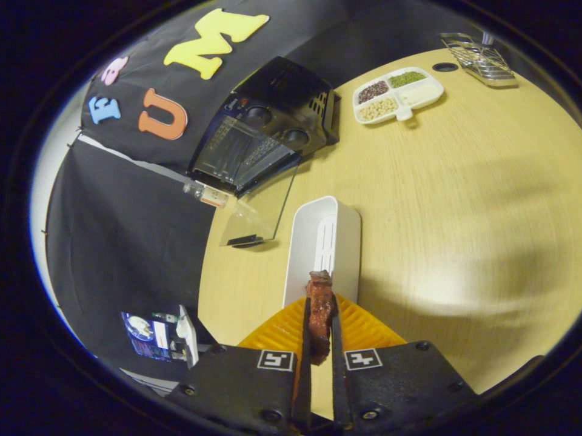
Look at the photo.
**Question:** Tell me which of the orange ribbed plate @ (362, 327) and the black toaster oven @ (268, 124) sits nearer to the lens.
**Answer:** orange ribbed plate

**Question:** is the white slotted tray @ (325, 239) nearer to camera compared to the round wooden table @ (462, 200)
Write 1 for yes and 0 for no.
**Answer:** 0

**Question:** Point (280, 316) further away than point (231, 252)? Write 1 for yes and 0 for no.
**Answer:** 0

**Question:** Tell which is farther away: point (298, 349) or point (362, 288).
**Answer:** point (362, 288)

